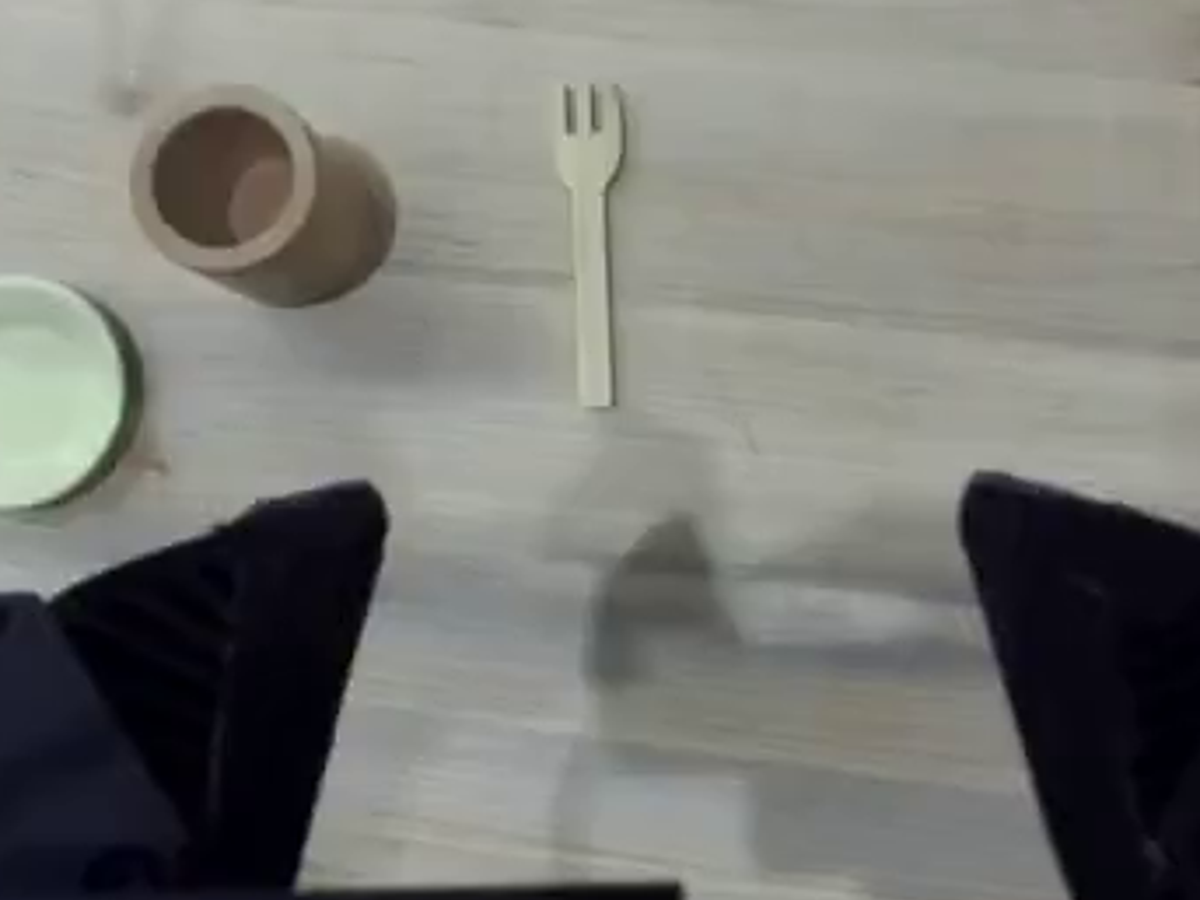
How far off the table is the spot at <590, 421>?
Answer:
Its height is 0.0 inches.
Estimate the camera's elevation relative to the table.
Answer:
The camera is at 16.7 inches.
